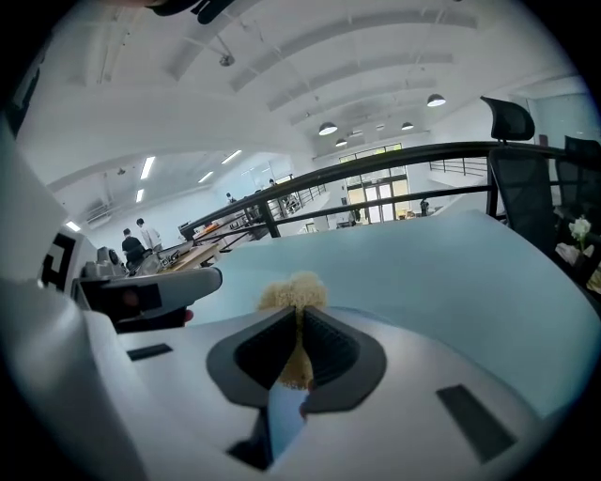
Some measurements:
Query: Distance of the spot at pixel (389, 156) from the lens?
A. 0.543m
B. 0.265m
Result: A
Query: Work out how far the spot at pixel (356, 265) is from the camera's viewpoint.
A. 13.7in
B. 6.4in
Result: A
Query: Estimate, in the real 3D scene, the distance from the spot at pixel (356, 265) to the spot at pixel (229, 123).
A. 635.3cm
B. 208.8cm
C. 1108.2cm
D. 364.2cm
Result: D
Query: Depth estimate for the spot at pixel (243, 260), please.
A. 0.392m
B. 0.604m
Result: B
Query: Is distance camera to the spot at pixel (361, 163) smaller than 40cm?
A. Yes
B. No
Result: B
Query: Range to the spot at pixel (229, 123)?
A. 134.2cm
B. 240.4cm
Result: B
